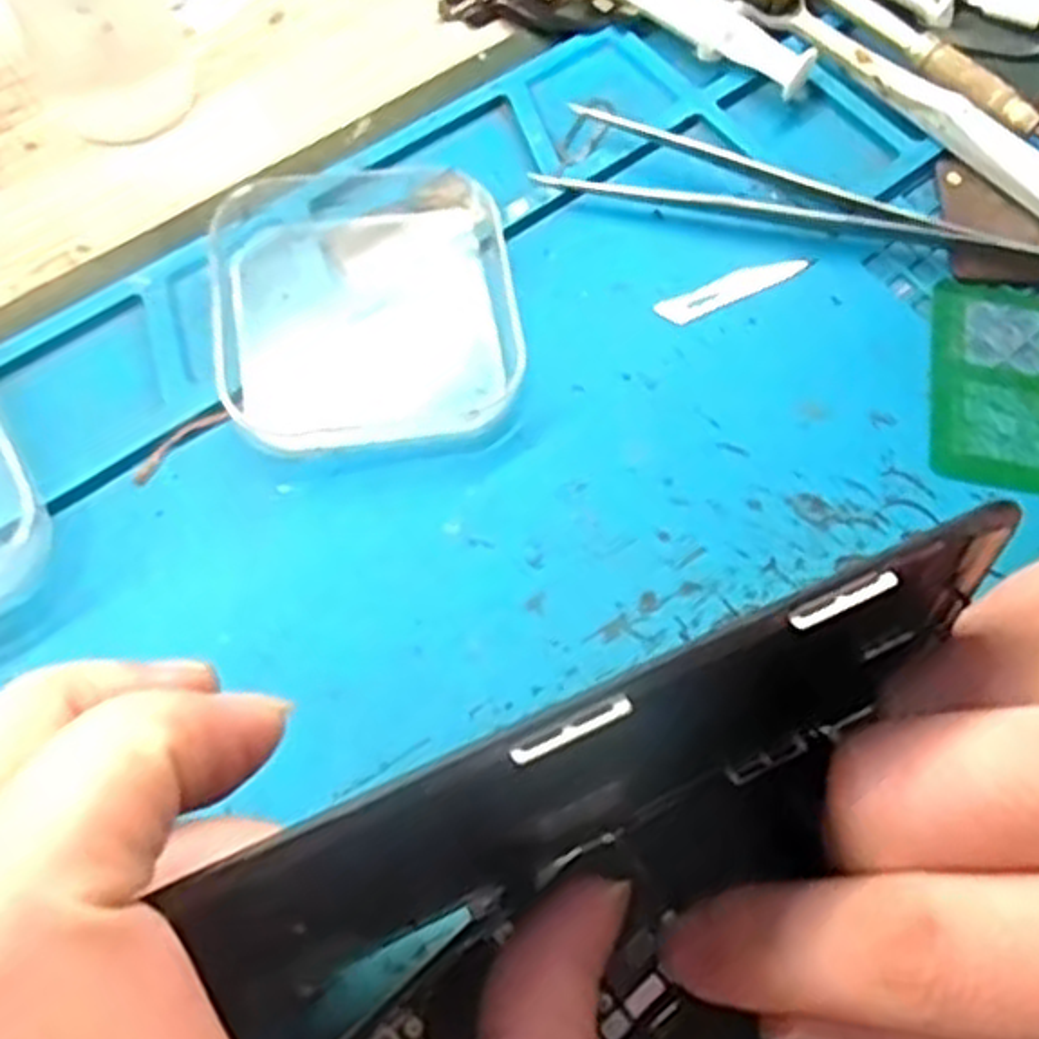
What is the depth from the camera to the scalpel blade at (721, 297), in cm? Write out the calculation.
Edges: (663, 320), (807, 260)
True span across the view ≈ 3.7 cm
Span in pixels = sqrt((807 - 663)^2 + (320 - 260)^2) = 156 px
Focal length ≈ 1110 px
Depth = focal length * true span / span in pixels = 1110 * 3.7 / 156 = 26.3 cm
